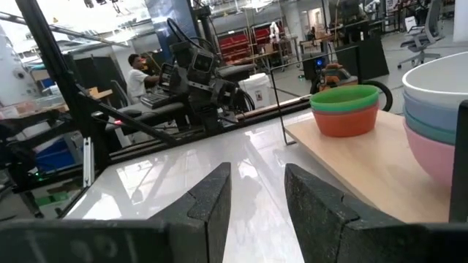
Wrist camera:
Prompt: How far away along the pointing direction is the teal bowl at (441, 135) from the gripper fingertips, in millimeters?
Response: 96mm forward.

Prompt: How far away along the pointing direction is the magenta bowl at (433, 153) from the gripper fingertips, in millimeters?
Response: 104mm forward.

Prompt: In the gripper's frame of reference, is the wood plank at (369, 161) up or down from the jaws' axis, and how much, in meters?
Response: It's 0.095m down in the gripper's frame.

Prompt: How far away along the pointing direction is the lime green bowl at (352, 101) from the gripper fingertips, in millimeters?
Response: 285mm forward.

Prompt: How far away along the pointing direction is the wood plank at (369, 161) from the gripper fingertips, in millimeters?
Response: 195mm forward.

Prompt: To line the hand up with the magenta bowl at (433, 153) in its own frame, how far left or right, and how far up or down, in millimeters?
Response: It's 174mm right and 40mm down.

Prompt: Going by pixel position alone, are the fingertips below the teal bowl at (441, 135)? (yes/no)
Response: Yes.

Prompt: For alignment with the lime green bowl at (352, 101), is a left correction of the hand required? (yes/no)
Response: No.

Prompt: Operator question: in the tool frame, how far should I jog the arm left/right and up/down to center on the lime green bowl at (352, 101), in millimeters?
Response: The gripper should go 179mm right and 33mm down.

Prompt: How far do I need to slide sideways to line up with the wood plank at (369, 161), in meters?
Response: That's 0.173m right.

